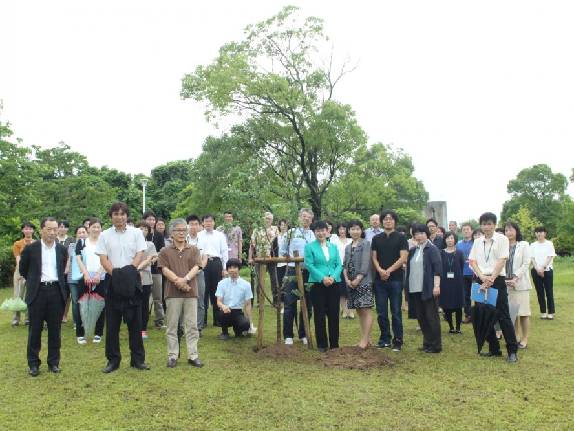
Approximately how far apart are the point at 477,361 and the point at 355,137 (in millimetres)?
17443

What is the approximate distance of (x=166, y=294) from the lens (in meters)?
5.83

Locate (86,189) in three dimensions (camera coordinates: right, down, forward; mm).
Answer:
(-11156, -1421, 27802)

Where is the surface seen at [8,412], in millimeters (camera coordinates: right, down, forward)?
(-2416, 1705, 4348)

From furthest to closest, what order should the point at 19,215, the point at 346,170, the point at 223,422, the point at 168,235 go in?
1. the point at 346,170
2. the point at 19,215
3. the point at 168,235
4. the point at 223,422

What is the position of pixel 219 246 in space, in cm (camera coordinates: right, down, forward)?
(-112, 52, 828)

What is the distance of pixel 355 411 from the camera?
4.22 meters

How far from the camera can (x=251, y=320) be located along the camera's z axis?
790 cm

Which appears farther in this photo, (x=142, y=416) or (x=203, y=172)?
(x=203, y=172)

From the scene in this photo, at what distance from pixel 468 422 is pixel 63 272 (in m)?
4.62

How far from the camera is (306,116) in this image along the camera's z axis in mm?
22298

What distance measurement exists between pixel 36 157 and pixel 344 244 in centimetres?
2796

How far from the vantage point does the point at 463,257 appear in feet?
27.3

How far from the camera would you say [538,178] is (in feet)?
173

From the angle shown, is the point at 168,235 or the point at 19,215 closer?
the point at 168,235

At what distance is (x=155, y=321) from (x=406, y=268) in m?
4.41

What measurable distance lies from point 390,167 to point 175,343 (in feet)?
79.0

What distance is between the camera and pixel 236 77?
21.3m

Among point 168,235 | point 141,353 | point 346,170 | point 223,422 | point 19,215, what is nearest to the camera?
point 223,422

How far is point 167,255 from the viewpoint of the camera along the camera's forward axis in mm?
5888

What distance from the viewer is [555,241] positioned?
4296 cm

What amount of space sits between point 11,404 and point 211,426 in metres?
2.01

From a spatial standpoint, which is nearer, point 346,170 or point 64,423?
point 64,423
